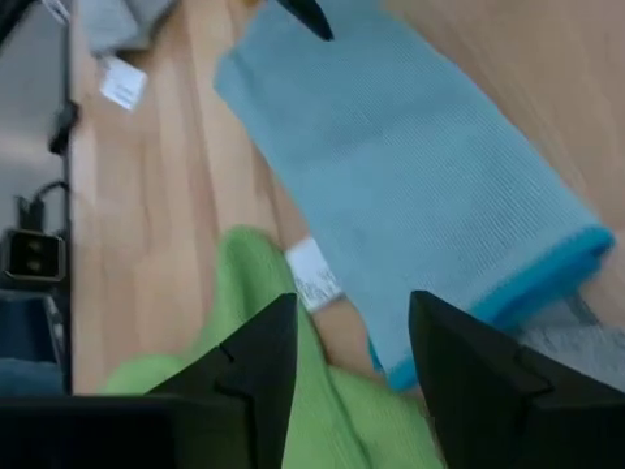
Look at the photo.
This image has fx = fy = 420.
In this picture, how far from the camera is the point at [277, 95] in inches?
9.9 in.
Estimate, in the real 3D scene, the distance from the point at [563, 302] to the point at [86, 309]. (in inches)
13.6 in.
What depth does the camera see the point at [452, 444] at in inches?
3.2 in.
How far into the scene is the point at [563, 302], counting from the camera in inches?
6.0 in.
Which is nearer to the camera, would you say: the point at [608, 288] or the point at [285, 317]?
The point at [285, 317].
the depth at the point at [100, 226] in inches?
14.2 in.
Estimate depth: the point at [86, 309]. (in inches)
13.7 in.
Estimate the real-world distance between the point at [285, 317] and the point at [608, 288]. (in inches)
4.9 in.
